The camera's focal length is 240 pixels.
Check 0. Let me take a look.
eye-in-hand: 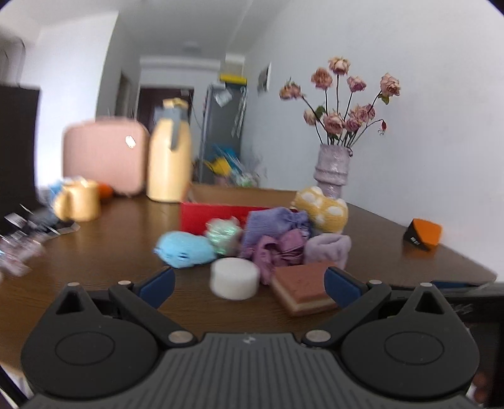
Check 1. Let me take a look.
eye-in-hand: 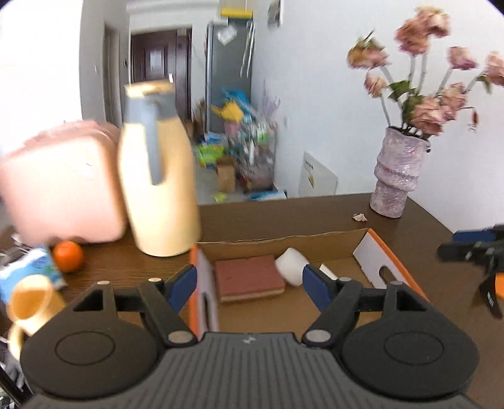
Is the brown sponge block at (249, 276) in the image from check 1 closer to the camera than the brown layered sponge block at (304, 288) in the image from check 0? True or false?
false
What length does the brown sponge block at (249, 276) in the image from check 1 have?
approx. 10.3 cm
